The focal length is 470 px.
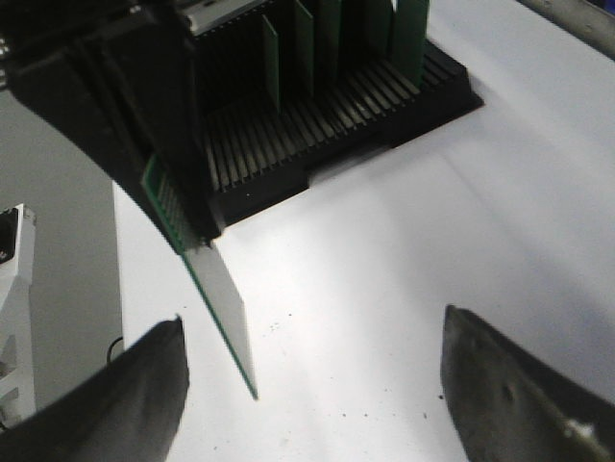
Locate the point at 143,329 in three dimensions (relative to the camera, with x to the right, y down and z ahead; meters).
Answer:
(-0.133, 0.091, 0.394)

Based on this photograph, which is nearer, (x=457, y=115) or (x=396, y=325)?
(x=396, y=325)

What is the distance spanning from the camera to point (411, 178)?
405 mm

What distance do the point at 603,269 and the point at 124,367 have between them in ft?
1.043

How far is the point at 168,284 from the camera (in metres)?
0.416

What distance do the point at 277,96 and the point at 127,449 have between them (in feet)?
1.364

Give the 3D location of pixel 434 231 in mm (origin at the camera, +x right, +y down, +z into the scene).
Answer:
(101, 9, 366)

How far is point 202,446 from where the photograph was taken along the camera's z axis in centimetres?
32.1

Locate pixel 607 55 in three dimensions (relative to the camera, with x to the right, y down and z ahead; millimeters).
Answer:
(269, -146, 422)

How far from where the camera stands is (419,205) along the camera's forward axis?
0.386m

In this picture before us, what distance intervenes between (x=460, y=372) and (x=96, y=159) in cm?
12.3

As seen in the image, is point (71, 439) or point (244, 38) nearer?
point (71, 439)

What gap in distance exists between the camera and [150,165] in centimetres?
14.4

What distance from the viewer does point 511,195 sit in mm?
364

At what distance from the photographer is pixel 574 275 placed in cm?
31.4

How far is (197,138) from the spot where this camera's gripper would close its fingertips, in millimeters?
78

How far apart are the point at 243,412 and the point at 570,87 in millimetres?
375

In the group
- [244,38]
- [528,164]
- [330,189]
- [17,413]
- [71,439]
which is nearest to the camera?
[71,439]

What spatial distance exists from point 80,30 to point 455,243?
0.956 ft

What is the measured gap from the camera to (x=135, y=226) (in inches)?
18.69

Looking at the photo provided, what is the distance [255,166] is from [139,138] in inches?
10.84

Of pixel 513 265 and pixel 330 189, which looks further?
pixel 330 189

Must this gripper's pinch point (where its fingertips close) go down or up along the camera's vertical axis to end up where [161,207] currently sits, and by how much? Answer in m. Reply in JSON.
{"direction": "up", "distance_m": 0.036}

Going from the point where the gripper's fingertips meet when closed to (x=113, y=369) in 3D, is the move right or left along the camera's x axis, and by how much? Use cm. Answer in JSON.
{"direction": "left", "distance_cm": 3.9}

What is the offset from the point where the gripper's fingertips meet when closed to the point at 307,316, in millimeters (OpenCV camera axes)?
(-1, 40, 239)

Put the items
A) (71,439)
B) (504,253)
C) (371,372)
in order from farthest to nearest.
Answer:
(504,253)
(371,372)
(71,439)

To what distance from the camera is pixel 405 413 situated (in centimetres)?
29.5
